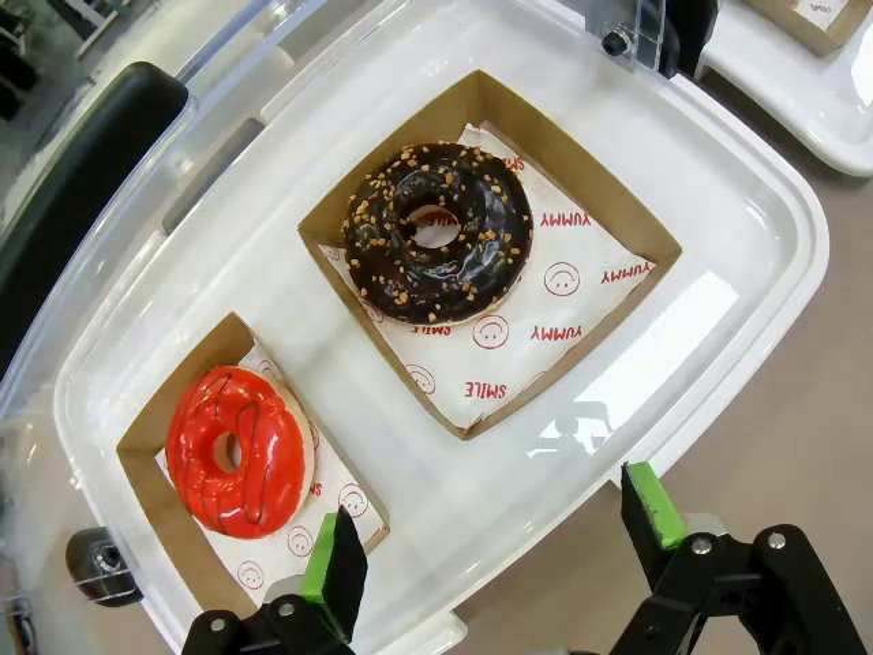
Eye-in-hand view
the chocolate donut at (450, 283) width (real) ... 0.089 meters
the cardboard box at (228, 341) observed depth ... 0.256 meters
distance between the chocolate donut at (450, 283) and the red donut at (247, 501) ... 0.150 meters
depth reading for the chocolate donut at (450, 283) ... 0.221 meters
